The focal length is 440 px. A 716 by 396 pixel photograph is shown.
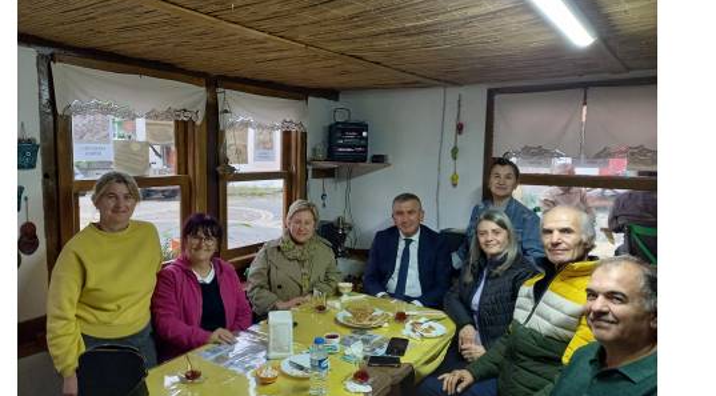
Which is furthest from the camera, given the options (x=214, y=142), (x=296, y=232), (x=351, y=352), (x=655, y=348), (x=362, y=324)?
(x=214, y=142)

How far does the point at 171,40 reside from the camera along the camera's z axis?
2.21 m

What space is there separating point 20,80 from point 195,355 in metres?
1.72

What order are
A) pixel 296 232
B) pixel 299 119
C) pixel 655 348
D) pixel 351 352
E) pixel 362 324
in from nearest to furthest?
pixel 655 348
pixel 351 352
pixel 362 324
pixel 296 232
pixel 299 119

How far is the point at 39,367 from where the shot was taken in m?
2.27

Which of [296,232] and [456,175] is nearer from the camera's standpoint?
[296,232]

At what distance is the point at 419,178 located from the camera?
4198 millimetres

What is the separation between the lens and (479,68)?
9.94 feet

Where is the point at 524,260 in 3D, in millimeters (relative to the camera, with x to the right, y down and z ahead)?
(870, 327, 2359)

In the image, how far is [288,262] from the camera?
2.68 meters

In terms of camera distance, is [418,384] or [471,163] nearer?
[418,384]

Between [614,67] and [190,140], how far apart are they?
3029mm

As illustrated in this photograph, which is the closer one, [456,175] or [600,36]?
[600,36]

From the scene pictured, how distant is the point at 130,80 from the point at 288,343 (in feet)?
6.49

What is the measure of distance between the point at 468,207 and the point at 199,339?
265 cm

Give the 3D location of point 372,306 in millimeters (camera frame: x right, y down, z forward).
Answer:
(80, 616, 2531)

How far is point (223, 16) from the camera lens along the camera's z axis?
1770mm

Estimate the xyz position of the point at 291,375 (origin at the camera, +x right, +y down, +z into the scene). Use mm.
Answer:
(-248, 653, 1624)

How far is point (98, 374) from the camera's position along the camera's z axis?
53.0 inches

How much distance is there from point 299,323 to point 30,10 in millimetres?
1790

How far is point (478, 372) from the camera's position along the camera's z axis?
205 cm

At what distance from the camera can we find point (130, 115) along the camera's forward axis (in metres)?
2.73

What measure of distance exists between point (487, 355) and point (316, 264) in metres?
1.12
